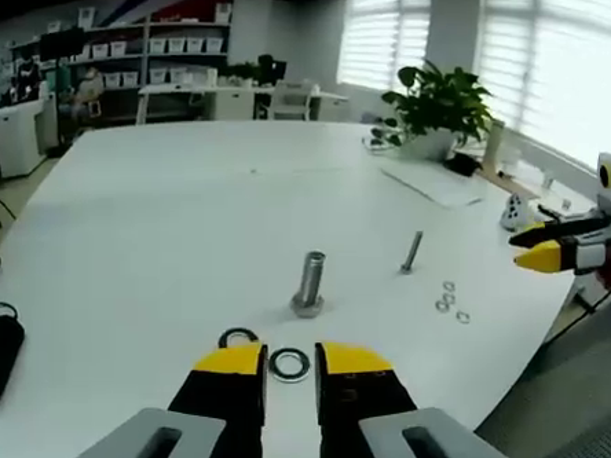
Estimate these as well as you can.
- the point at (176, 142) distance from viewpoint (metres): 0.77
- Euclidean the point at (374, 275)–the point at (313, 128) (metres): 0.91
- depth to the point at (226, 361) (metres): 0.09
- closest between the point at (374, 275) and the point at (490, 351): point at (490, 351)
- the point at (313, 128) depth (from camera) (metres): 1.14
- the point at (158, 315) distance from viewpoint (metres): 0.25
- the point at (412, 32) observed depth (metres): 2.61
